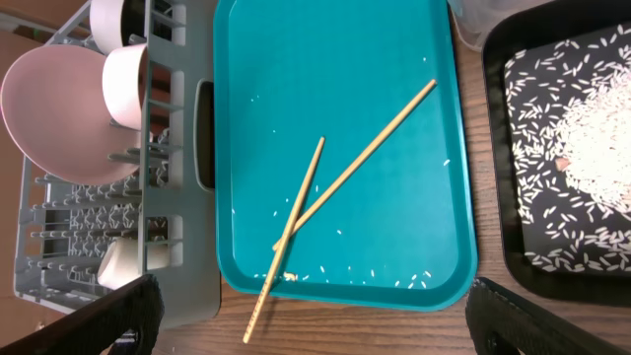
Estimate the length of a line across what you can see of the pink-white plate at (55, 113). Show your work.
True span ≈ 17.3 cm
Opposite edges: (35, 48), (97, 183)
Span in pixels = √((97 - 35)² + (183 - 48)²) = 149 px
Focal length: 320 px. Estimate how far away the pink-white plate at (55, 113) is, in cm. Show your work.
Depth = focal length · true span / span in pixels = 320 · 17.3 / 149 = 37.2 cm
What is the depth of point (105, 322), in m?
0.07
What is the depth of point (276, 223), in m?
0.37
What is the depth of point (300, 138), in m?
0.36
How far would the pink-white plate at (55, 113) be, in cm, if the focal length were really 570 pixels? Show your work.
Depth = focal length · true span / span in pixels = 570 · 17.3 / 149 = 66.2 cm
